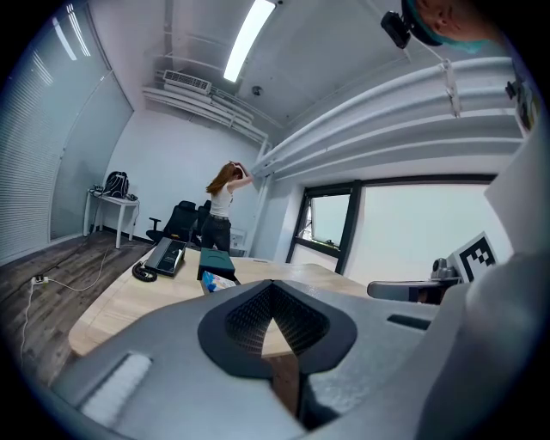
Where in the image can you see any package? [220, 283]
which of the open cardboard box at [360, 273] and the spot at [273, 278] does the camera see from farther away No open cardboard box in view, so I can't say.
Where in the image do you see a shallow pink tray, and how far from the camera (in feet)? This image doesn't seem to have a shallow pink tray in it.
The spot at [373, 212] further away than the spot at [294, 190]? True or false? False
